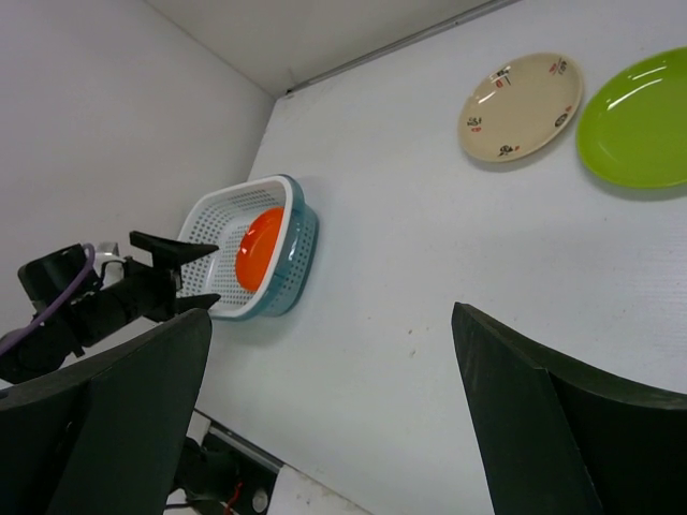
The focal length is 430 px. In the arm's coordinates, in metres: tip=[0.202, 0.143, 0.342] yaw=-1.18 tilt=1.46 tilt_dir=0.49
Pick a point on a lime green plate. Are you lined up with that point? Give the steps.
Lime green plate: at (639, 119)
Where the gripper would land if lowered vertically: (590, 431)
Gap right in the image ≈ 0.129 m
Gap up in the image ≈ 0.270 m
Image right, in the arm's axes = (cos(yaw), sin(yaw)) = (cos(-1.18), sin(-1.18)) = (0.381, -0.925)
Image up, in the arm's axes = (-sin(yaw), cos(yaw)) = (0.925, 0.381)
Move = gap right × image right + gap up × image up = 0.129 × (0.381, -0.925) + 0.270 × (0.925, 0.381) = (0.299, -0.016) m
Goal = tip + move = (0.202, 0.143) + (0.299, -0.016) = (0.501, 0.127) m
Length of the move = √(0.299² + (-0.016)²) = 0.299 m
Lined up (within 0.02 m)? 0.299 ≥ 0.02, so no
